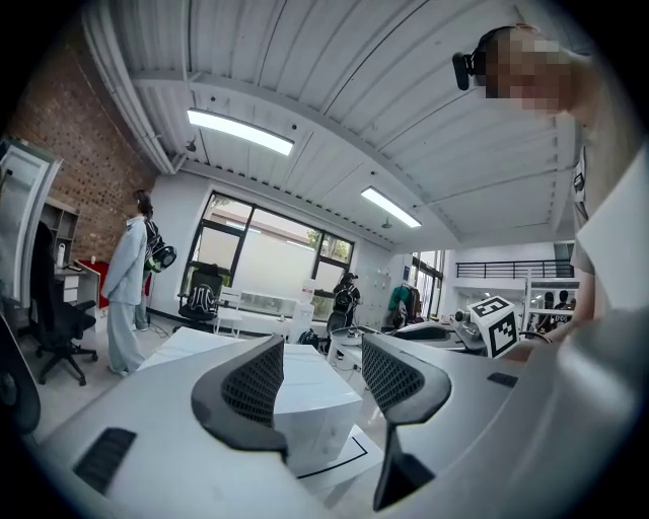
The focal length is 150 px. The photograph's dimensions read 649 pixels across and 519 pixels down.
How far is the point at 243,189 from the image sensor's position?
2707 millimetres

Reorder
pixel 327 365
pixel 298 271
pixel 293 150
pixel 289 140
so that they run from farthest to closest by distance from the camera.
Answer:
1. pixel 298 271
2. pixel 293 150
3. pixel 289 140
4. pixel 327 365

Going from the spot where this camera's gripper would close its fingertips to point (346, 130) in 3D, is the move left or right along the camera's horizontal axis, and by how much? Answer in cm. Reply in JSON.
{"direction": "right", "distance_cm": 22.5}

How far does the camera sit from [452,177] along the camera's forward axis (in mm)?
1525

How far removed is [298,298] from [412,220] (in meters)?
2.816

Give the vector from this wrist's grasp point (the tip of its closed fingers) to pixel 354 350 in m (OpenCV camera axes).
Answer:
(0.265, 0.771, 1.171)

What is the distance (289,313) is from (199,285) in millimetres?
1981

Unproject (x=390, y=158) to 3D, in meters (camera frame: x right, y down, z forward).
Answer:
(0.828, -1.288, 1.621)

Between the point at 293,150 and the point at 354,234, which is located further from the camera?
the point at 354,234

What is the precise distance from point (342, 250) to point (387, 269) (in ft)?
4.358

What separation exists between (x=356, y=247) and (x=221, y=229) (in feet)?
10.510

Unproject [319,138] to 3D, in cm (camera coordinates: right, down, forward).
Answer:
(-5.9, -148.6, 155.5)

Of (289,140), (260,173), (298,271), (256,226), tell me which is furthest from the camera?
(298,271)

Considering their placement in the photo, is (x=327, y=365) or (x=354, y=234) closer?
(x=327, y=365)

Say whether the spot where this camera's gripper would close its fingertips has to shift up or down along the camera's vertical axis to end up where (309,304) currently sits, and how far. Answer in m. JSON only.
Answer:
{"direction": "down", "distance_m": 0.808}

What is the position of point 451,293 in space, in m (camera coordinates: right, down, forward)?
(6.079, 1.556, 6.018)

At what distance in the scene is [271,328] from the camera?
9.356 ft

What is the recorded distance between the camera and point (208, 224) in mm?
2622

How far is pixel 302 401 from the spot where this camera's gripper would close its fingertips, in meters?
0.271

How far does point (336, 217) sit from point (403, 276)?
3005 millimetres

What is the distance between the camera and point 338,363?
247.7 cm

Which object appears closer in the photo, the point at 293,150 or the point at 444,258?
the point at 293,150

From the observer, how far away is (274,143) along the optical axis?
1.330 m

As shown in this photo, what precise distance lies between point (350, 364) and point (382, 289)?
76.84 inches

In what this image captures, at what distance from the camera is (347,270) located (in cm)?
405.8

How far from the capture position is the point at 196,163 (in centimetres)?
213.8

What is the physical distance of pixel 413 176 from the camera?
1792 millimetres
